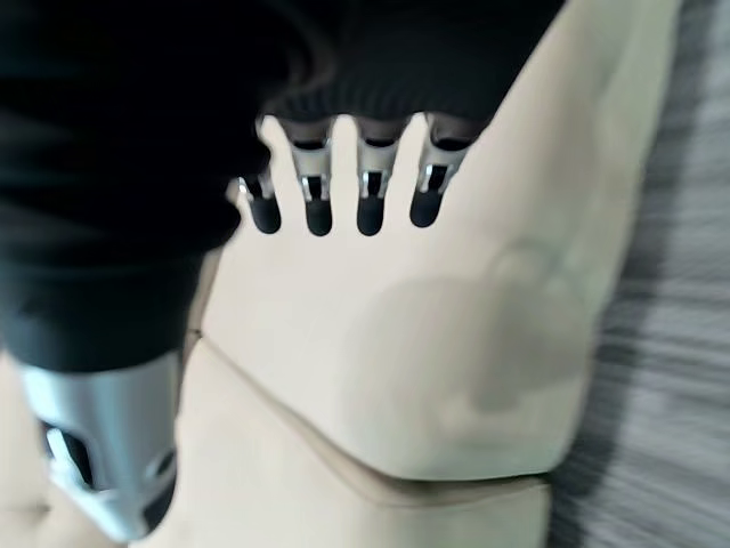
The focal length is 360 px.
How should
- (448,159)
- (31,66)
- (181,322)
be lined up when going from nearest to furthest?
(31,66) < (181,322) < (448,159)

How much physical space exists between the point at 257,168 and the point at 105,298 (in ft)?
0.106

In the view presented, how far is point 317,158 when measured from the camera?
13.9 cm

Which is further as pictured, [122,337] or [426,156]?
[426,156]

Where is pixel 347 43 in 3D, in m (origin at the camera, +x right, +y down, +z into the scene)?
(0.000, -0.044, 0.064)

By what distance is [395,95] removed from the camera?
7.6 centimetres

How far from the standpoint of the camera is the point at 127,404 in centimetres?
6.3

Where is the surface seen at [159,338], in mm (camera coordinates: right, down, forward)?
(-33, 8, 63)

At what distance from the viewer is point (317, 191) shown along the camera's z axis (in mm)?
159

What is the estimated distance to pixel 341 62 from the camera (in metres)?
0.067

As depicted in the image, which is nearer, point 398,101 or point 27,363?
point 27,363

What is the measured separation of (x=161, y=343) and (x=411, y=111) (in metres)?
0.070

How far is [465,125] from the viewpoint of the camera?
0.309 ft

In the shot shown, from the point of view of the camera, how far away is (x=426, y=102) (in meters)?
0.079

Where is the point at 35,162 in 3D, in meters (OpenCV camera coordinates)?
(-0.040, -0.017, 0.046)

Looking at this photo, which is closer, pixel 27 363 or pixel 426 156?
pixel 27 363

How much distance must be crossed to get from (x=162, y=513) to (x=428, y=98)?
0.106 metres

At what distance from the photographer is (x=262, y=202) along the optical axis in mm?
154

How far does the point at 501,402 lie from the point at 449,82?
0.273 m

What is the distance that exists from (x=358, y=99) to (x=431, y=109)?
17 mm

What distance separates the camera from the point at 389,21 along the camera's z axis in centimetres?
6.4

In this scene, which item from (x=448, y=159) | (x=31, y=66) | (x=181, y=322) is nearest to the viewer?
(x=31, y=66)

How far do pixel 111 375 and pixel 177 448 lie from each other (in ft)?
0.083
